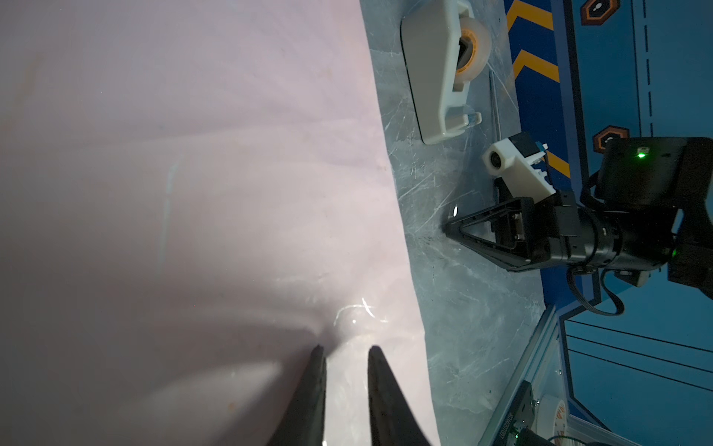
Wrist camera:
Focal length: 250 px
**Tell me: the spot at [420, 83] or the spot at [190, 115], which is nearer the camera?
[A] the spot at [190, 115]
[B] the spot at [420, 83]**
[A]

**Estimate the camera's range to the spot at [448, 51].
[A] 157 millimetres
[B] 318 millimetres
[C] 224 millimetres**
[C]

**Given the spot at [108, 76] and the spot at [595, 358], return the one closer to the camera.
[A] the spot at [108, 76]
[B] the spot at [595, 358]**
[A]

**What's the range from the camera to the spot at [201, 378]?
[A] 36 millimetres
[B] 140 millimetres
[C] 18 millimetres
[D] 71 millimetres**
[D]

**Distance of the spot at [306, 55] from the lens?
[A] 95 millimetres
[B] 54 millimetres**
[A]

**Straight-line distance, the spot at [595, 358] to the spot at [108, 76]?
[A] 819 millimetres
[B] 1614 millimetres**
[A]

